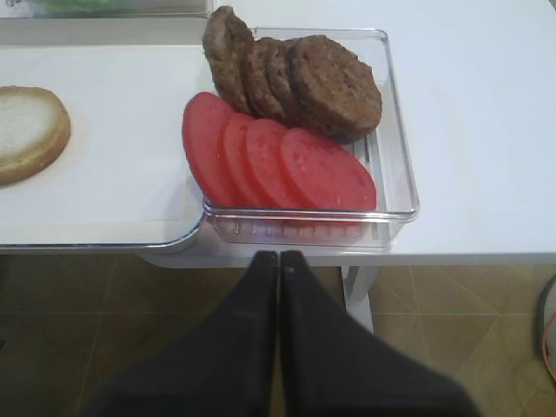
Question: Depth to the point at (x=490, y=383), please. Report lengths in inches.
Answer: Depth: 39.9 inches.

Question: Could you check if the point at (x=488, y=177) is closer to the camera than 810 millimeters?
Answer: Yes.

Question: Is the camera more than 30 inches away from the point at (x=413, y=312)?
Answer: Yes.

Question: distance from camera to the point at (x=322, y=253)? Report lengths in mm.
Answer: The camera is 296 millimeters from the point at (x=322, y=253).

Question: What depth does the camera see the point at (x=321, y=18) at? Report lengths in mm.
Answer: Roughly 458 millimeters.

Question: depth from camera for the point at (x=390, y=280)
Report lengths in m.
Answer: Estimated at 1.150 meters.

